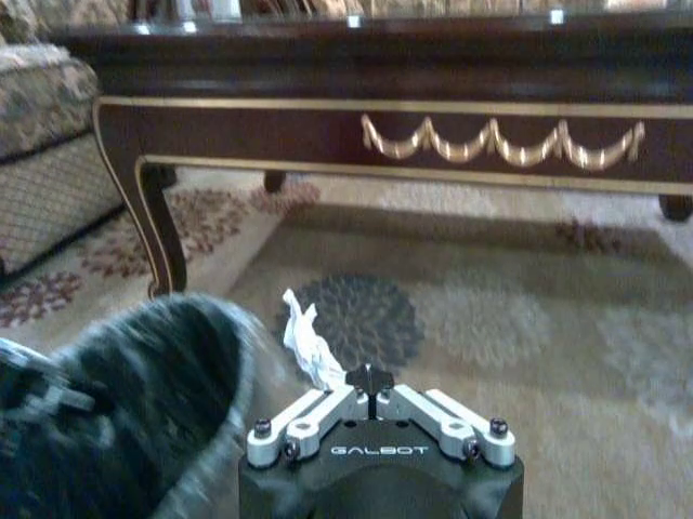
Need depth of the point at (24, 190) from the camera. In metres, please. 0.986 metres
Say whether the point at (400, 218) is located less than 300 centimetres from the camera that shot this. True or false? true
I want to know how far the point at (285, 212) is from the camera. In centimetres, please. 133.3 centimetres
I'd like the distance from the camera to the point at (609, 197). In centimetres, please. 133.9 centimetres
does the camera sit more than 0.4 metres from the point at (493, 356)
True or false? true
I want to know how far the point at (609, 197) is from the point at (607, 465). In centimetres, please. 105.1 centimetres
